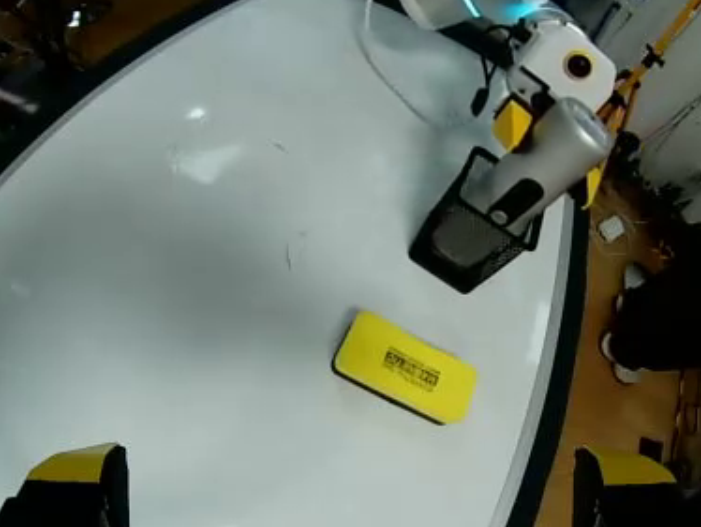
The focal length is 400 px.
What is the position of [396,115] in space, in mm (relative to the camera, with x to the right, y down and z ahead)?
(56, -182, 459)

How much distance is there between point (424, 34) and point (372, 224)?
0.435m

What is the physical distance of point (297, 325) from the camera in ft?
1.006

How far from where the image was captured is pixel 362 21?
0.560 meters

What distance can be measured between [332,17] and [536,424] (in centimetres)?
62.0

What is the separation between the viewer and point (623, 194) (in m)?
2.028

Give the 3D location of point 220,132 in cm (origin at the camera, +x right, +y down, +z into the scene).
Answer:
(-13.3, -13.6, 37.6)

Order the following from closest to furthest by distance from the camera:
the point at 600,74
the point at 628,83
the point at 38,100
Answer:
the point at 600,74 → the point at 38,100 → the point at 628,83

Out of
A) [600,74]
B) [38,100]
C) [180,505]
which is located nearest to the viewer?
[180,505]

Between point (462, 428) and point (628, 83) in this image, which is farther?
point (628, 83)

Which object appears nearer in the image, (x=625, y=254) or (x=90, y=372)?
(x=90, y=372)

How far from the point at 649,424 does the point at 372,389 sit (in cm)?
179.5

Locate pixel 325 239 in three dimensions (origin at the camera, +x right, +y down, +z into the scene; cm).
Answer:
(-2.2, -2.2, 34.9)

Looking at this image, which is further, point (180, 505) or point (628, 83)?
point (628, 83)

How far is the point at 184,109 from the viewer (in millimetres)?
379

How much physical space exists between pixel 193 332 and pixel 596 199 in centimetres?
222.6

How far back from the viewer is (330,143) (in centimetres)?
40.6

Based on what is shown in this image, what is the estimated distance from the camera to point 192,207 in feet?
1.079

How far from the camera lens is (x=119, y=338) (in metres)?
0.261

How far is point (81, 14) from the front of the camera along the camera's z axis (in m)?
1.506

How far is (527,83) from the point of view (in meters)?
0.303

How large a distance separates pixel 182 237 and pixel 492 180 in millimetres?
252

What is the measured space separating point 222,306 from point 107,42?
2001mm
